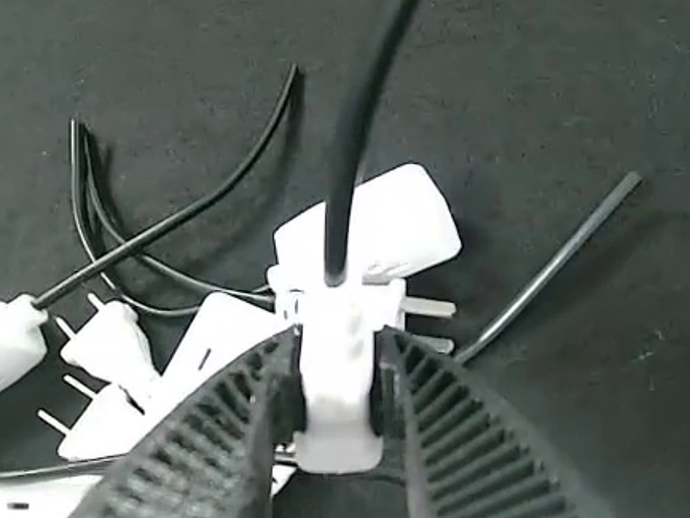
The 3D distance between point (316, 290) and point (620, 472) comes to 10 centimetres.
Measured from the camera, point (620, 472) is 18 centimetres away.
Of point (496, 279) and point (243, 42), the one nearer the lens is point (496, 279).
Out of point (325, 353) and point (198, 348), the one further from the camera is point (198, 348).
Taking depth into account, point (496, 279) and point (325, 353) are 10 centimetres apart.
